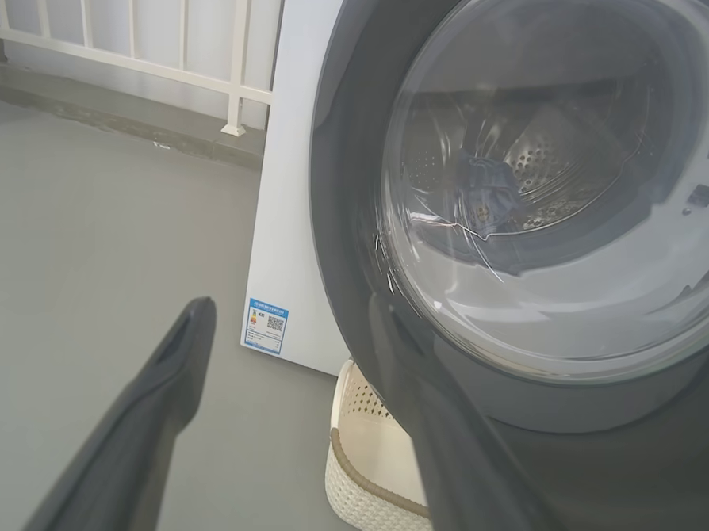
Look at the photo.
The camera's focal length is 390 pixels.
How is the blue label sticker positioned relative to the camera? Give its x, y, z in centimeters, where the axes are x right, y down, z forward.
(-5.8, 12.7, 61.4)
